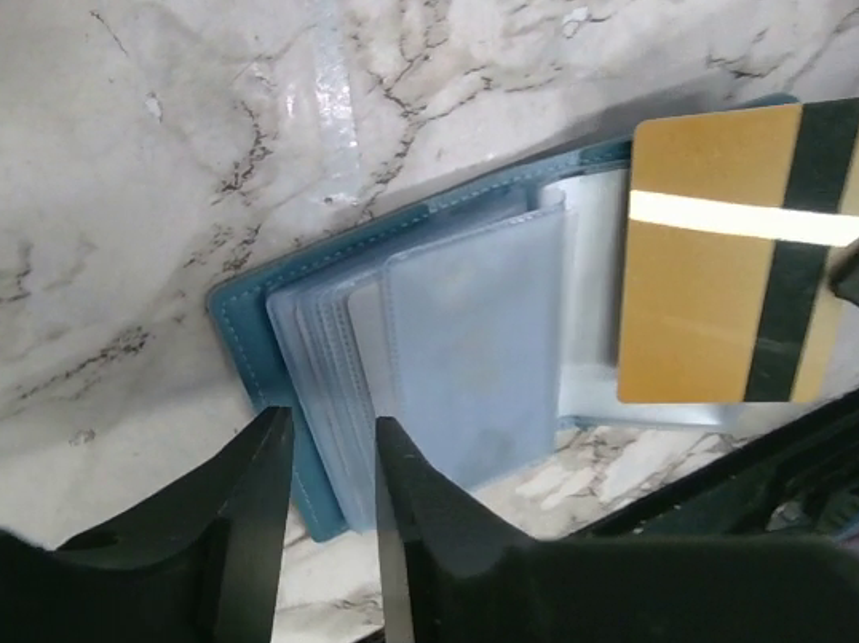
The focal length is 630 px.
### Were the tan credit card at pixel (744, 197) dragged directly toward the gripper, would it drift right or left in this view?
left

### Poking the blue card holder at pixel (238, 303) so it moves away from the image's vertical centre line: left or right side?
right

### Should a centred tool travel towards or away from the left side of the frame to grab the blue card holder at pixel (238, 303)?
towards

